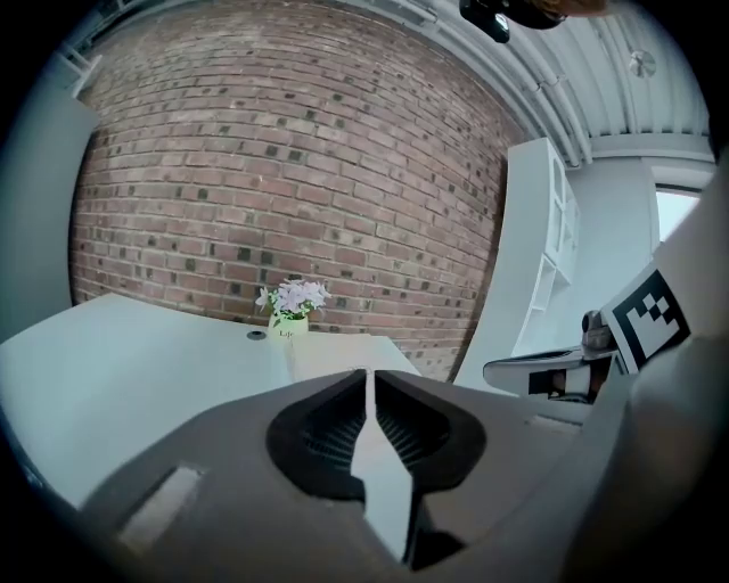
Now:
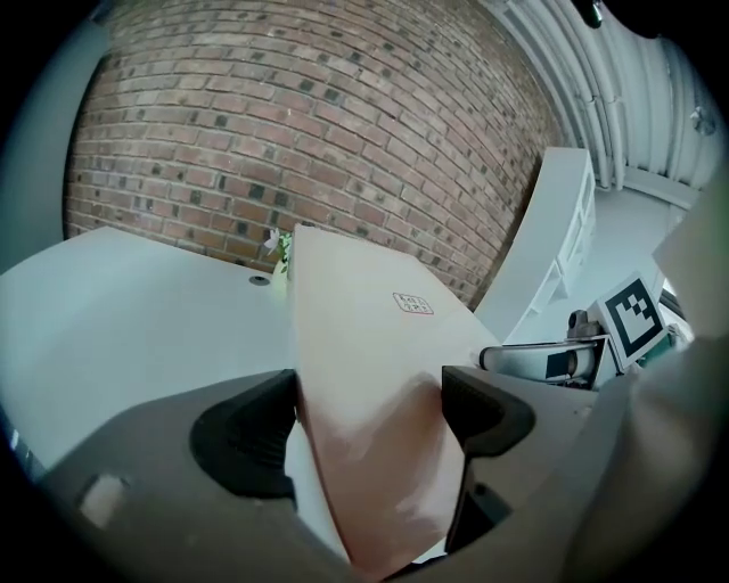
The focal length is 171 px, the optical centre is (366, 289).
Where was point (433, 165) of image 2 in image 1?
[401, 198]
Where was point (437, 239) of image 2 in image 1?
[422, 265]
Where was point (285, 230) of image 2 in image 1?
[274, 286]
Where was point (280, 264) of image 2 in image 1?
[273, 318]
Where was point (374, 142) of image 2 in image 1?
[341, 191]
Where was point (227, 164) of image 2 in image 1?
[214, 232]
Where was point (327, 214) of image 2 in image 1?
[311, 264]
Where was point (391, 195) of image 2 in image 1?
[367, 235]
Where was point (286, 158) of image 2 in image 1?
[265, 221]
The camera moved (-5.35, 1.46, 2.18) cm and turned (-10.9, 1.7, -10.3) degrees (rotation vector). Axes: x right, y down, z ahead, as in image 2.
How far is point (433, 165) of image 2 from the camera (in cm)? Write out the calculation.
Match in image 1: (401, 198)
Lens distortion: too large to triangulate
Depth by eye ≈ 51.1 cm
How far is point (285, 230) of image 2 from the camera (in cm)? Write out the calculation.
Match in image 1: (274, 286)
Lens distortion: too large to triangulate
Depth by eye ≈ 48.1 cm
